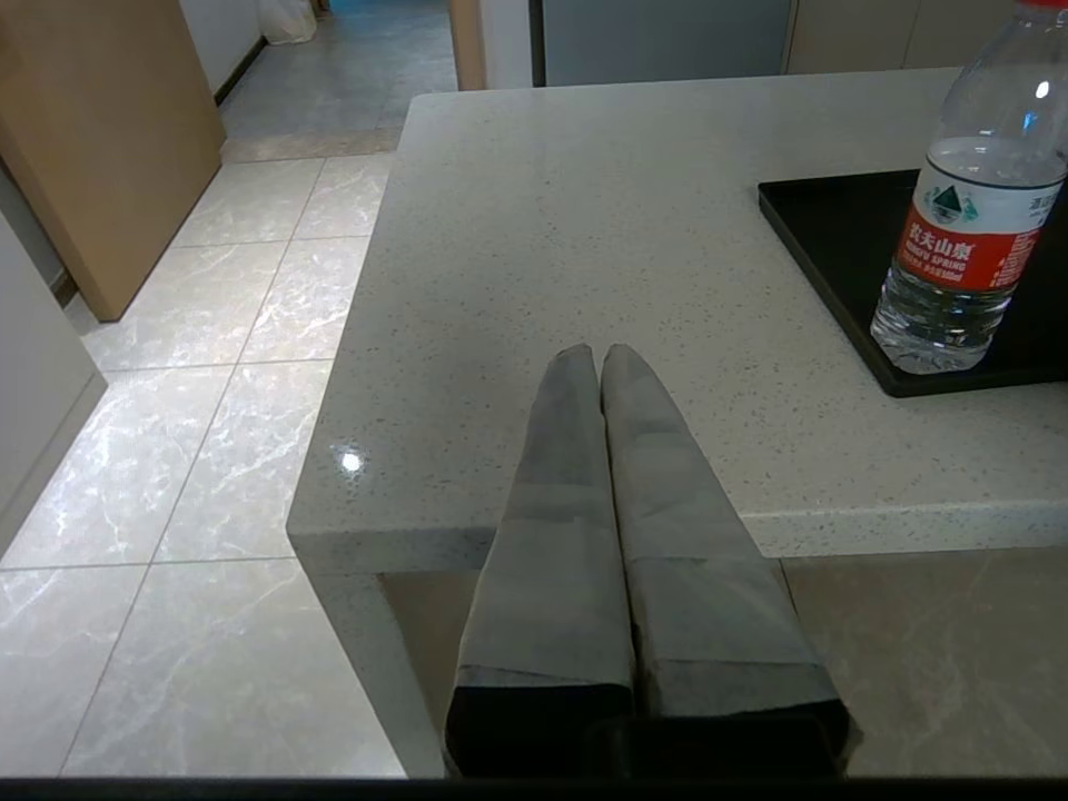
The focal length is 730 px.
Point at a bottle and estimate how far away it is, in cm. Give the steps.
Location: (1016, 112)
Endpoints: (927, 158), (1051, 202)
Size in pixels = sqrt((1051 - 927)^2 + (202 - 158)^2) = 132 px
Real size ≈ 6.4 cm
Distance = focal length * real size / size in pixels = 730 * 6.4 / 132 = 35.4 cm
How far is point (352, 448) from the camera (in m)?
0.435
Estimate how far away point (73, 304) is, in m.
2.095
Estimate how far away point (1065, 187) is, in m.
0.597
